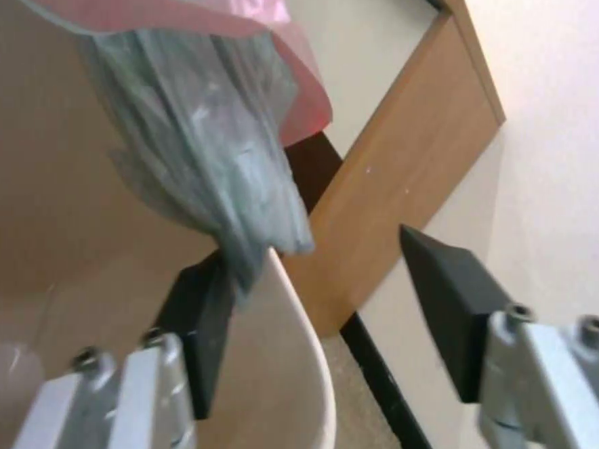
which is deeper the spot at pixel x=392, y=210 or the spot at pixel x=398, y=66
Use a full sentence.

From the camera's viewpoint, the farther of the spot at pixel x=392, y=210 and the spot at pixel x=398, y=66 is the spot at pixel x=392, y=210.

How far do you reckon the spot at pixel x=564, y=33 is from the spot at pixel x=392, y=210, in centimeters? Use a full sentence.

As the crow flies, the spot at pixel x=564, y=33 to the spot at pixel x=392, y=210 is 34.9 centimetres.

From the camera's point of view, which is nearer: the spot at pixel x=447, y=412 or the spot at pixel x=378, y=145? Use a full sentence.

Of the spot at pixel x=378, y=145 and the spot at pixel x=447, y=412, the one nearer the lens is the spot at pixel x=378, y=145.

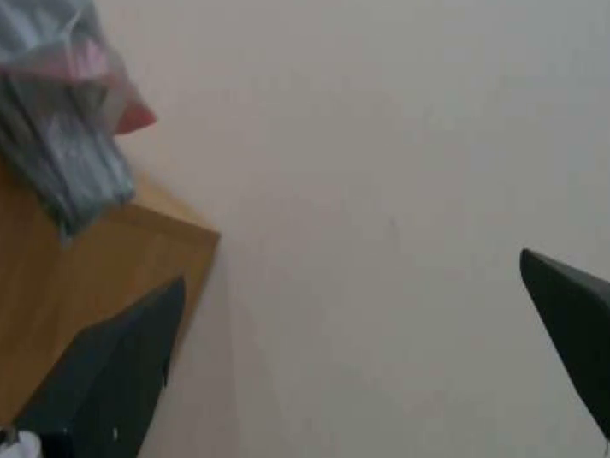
which is deeper the spot at pixel x=498, y=58 or the spot at pixel x=79, y=372
Use a full sentence.

From the camera's viewpoint, the farther of the spot at pixel x=498, y=58 and the spot at pixel x=79, y=372 is the spot at pixel x=498, y=58.

How far do you reckon the spot at pixel x=311, y=434 is from the spot at pixel x=498, y=58, in centimeters? Use a full sentence.

As the crow flies, the spot at pixel x=311, y=434 to the spot at pixel x=498, y=58 is 37.1 centimetres.

From the camera's point of view, which is nearer: the spot at pixel x=115, y=420 or the spot at pixel x=323, y=446? Use a full sentence.

Of the spot at pixel x=323, y=446 and the spot at pixel x=115, y=420, the one nearer the lens is the spot at pixel x=115, y=420.

